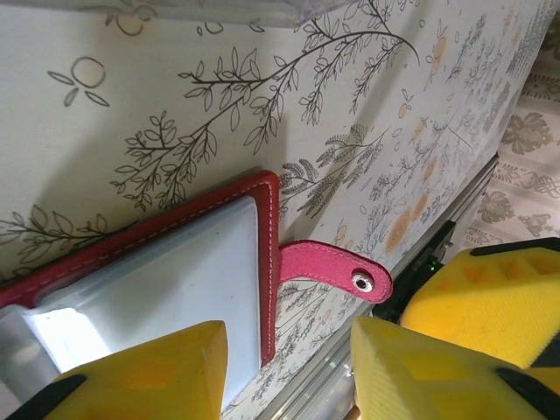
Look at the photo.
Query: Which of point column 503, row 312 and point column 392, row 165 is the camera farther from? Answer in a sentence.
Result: Seen from the camera, of point column 503, row 312 and point column 392, row 165 the further one is point column 392, row 165.
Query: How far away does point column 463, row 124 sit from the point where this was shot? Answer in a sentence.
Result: Along the camera's viewing axis, point column 463, row 124 is 298 millimetres out.
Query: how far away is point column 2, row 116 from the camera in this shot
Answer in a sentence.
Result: The range from the camera to point column 2, row 116 is 57 millimetres.
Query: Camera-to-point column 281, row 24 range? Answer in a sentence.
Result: The camera sees point column 281, row 24 at a depth of 95 millimetres.
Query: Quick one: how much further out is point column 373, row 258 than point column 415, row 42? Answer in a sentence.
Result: The extra depth of point column 373, row 258 over point column 415, row 42 is 94 millimetres.
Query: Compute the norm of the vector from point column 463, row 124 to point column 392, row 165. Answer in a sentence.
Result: The actual distance between point column 463, row 124 and point column 392, row 165 is close to 139 millimetres.
